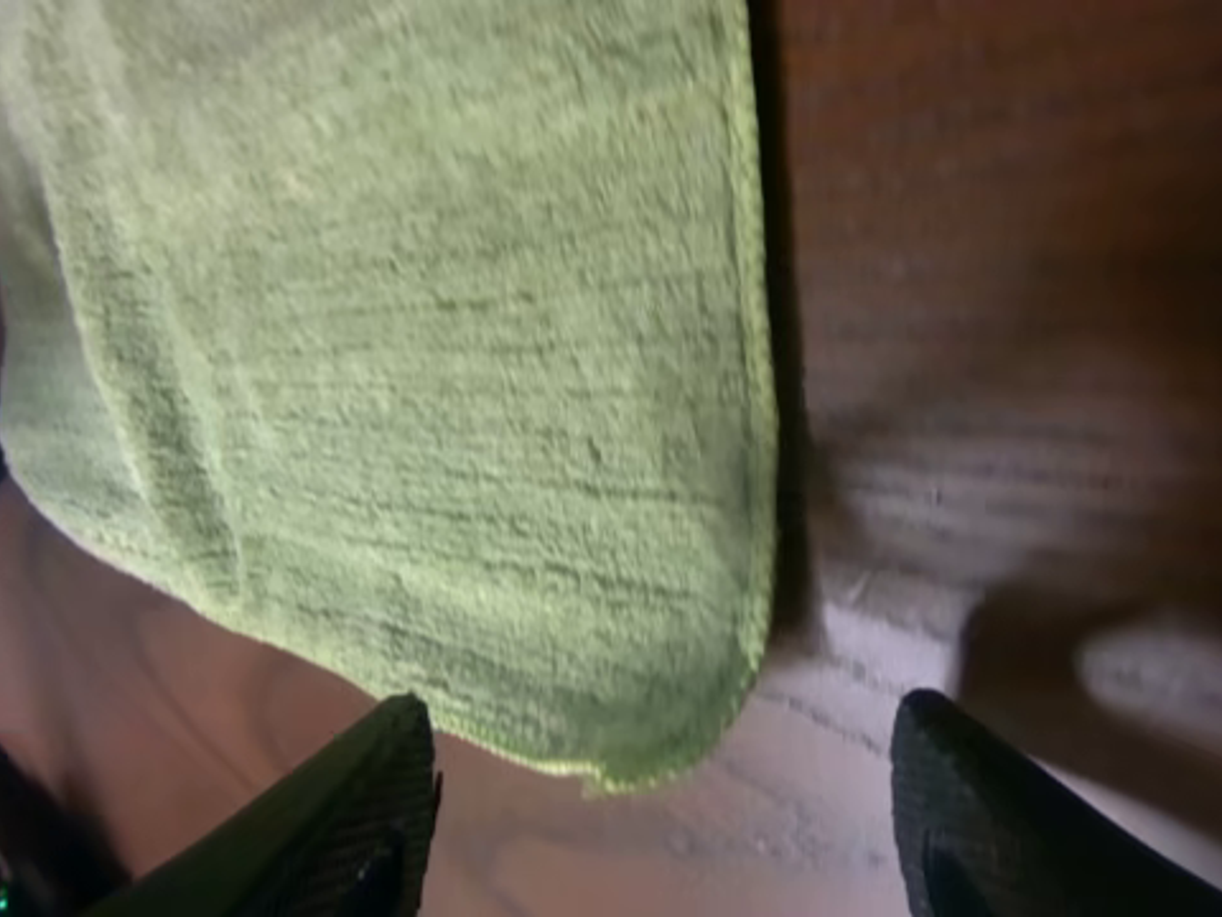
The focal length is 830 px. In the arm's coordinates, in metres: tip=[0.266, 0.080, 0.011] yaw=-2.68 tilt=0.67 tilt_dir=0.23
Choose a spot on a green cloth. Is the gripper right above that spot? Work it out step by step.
Green cloth: pixel (372, 217)
Spot straight below the gripper: (734, 690)
Offset right in the picture: about -0.074 m
Offset up in the picture: about 0.059 m
Picture right, in the arm's axes = (cos(yaw), sin(yaw)) = (cos(-2.68), sin(-2.68)) = (-0.895, -0.445)
Picture up, in the arm's axes = (-sin(yaw), cos(yaw)) = (0.445, -0.895)
Move = offset right * picture right + offset up * picture up = -0.074 * (-0.895, -0.445) + 0.059 * (0.445, -0.895) = (0.092, -0.020) m
New position = tip + move = (0.266, 0.080) + (0.092, -0.020) = (0.358, 0.060) m
Distance to move = sqrt(0.092^2 + (-0.020)^2) = 0.094 m
Lined up (within 0.02 m)? 0.094 >= 0.02, so no
